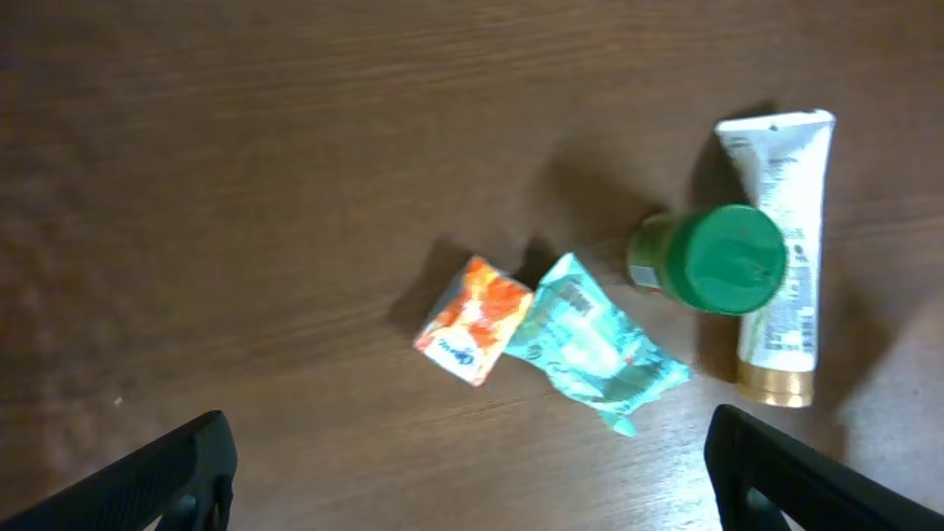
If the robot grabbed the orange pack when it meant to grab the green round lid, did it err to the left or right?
Left.
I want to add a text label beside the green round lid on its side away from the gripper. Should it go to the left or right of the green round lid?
Right.
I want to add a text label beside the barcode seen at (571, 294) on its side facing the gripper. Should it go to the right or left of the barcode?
Left.
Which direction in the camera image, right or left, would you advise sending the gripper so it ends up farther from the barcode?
Left.
